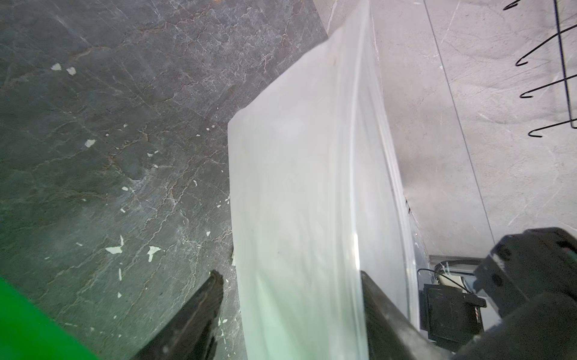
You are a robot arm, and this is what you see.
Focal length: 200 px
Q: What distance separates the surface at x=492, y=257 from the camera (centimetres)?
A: Around 10.7 cm.
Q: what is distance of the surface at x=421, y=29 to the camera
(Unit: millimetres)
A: It's 435 mm away.
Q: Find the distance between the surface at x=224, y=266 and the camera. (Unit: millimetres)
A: Estimated at 202 mm.
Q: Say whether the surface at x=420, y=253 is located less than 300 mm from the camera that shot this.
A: no
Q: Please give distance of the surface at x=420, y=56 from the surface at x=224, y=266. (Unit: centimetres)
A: I get 55.7 cm.
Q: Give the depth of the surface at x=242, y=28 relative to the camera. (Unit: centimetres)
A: 27.9 cm.
